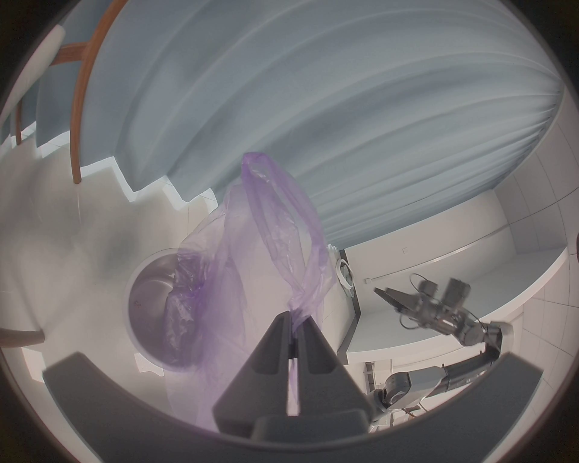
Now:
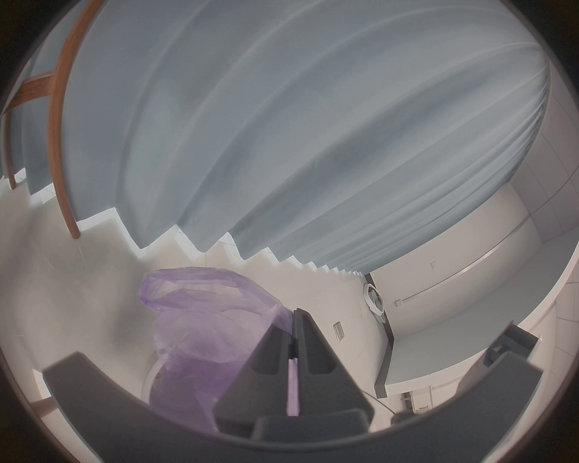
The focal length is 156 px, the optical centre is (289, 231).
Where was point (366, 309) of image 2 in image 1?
[336, 282]
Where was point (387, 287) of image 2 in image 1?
[357, 264]
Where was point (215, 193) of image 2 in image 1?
[202, 148]
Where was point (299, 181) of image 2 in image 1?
[274, 145]
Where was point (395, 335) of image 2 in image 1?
[362, 310]
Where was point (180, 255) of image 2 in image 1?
[166, 203]
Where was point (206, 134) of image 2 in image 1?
[200, 99]
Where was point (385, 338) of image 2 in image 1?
[352, 312]
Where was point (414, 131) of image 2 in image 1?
[379, 112]
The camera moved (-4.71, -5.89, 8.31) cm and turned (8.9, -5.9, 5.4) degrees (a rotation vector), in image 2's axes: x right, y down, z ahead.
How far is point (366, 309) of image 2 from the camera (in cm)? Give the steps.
Match in image 1: (336, 282)
Lens distortion: too large to triangulate
Depth ≈ 145.2 cm
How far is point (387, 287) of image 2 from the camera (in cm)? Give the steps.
Match in image 1: (357, 264)
Lens distortion: too large to triangulate
Depth ≈ 179.6 cm
